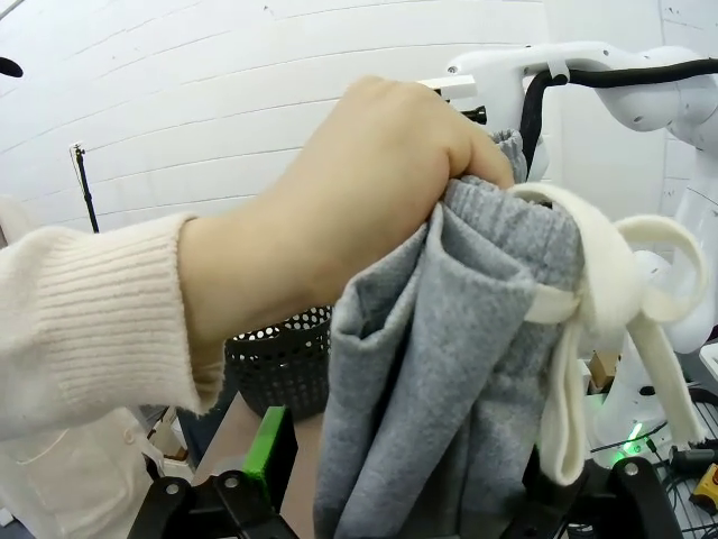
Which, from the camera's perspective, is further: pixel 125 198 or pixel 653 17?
pixel 125 198

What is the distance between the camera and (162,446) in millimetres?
1557

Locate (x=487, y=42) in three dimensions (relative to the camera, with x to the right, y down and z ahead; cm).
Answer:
(52.6, -93.6, 139.5)

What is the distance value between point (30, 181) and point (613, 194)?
3.174m

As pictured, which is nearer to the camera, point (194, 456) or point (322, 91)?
point (194, 456)

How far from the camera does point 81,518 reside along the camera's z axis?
0.405 meters

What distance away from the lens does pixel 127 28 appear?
1.503 m

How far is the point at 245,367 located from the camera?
632 mm

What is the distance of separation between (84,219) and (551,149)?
241.4 centimetres

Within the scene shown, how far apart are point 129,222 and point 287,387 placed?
1.734 meters

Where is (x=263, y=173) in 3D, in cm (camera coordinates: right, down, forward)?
(-41.5, -44.5, 172.3)

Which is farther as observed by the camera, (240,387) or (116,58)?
(116,58)

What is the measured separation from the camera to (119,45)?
5.050ft

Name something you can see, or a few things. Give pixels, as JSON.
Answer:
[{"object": "cream drawstring", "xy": [583, 326]}]

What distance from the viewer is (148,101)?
1.650 meters

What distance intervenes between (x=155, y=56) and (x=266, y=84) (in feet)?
1.994

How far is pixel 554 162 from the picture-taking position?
4.818ft

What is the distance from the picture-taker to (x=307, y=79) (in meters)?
1.550
